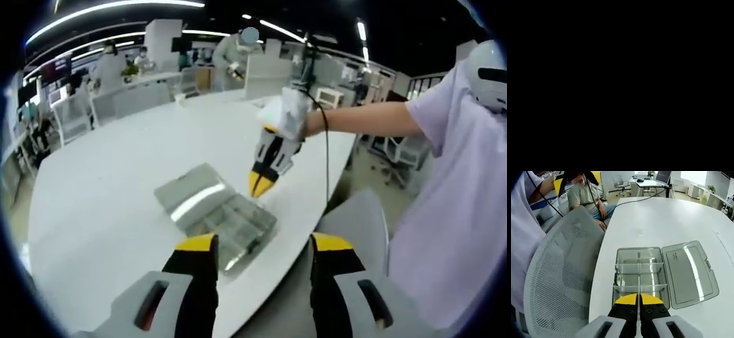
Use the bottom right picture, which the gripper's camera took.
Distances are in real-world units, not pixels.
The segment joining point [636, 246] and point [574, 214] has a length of 257 millimeters.
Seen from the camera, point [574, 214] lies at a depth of 274 millimeters.
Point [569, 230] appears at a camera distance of 262 millimeters.
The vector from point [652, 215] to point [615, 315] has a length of 468 millimeters.
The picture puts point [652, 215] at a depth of 422 millimeters.
